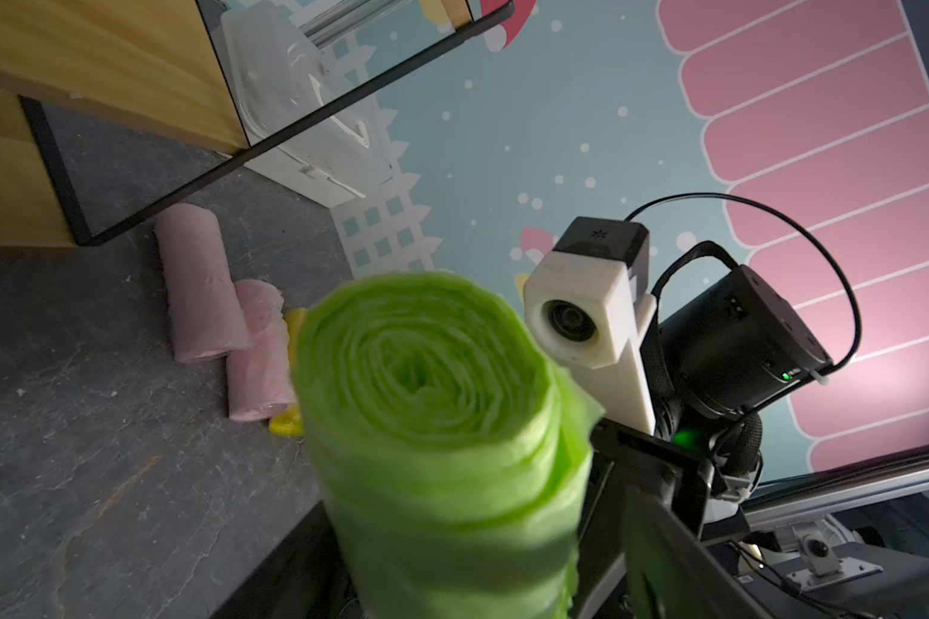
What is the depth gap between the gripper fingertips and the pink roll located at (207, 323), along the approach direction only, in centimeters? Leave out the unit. 24.3
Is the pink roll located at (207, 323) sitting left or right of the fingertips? left
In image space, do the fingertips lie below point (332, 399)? yes
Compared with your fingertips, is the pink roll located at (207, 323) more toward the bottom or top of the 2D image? top
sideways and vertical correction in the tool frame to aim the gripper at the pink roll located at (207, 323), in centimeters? left: 23.9 and down: 9.2
